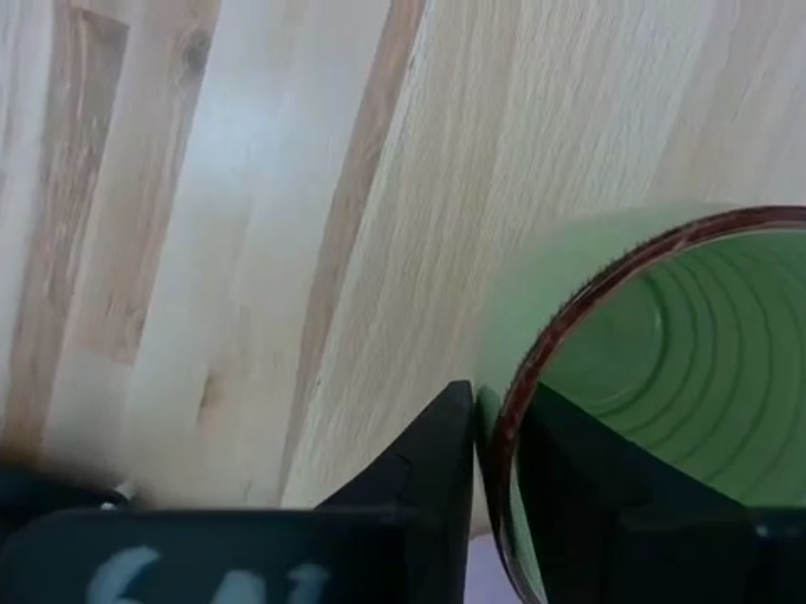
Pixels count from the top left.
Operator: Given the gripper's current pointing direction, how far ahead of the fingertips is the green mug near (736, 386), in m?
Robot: 0.032
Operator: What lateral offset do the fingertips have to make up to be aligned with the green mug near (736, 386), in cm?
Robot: right by 6.9
